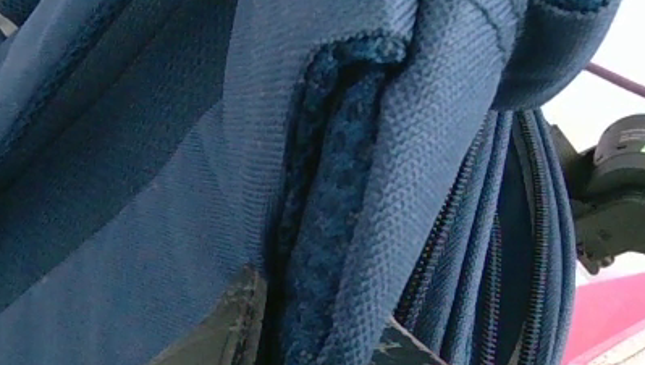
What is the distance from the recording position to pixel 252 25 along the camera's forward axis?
0.118m

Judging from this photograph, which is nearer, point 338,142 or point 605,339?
point 338,142

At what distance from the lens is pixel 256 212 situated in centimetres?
10.8

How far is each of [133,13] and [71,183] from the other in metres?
0.060

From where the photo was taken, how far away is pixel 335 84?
0.100m

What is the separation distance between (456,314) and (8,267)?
6.52 inches

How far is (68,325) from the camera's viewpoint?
20.3 cm

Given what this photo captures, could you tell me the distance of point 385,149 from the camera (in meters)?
0.095

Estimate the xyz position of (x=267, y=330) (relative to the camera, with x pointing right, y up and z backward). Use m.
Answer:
(-0.008, -0.023, -0.106)

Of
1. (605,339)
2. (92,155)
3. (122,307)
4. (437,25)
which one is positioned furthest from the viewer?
(605,339)

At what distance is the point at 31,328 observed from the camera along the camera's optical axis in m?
0.223

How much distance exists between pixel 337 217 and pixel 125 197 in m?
0.114

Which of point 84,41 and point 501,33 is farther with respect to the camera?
point 84,41

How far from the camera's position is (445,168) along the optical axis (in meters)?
0.103

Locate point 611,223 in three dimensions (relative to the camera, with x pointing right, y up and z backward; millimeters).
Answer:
(158, -23, -380)

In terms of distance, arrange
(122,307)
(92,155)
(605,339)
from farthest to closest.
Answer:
1. (605,339)
2. (92,155)
3. (122,307)

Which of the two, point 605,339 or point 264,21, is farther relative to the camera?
point 605,339

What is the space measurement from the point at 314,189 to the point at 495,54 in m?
0.034

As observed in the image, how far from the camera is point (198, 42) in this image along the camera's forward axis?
0.178 meters

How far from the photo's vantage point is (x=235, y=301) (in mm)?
116

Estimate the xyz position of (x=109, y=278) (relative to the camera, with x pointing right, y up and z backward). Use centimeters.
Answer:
(-5.9, -2.6, -19.0)

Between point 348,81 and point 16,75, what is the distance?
15.2 cm
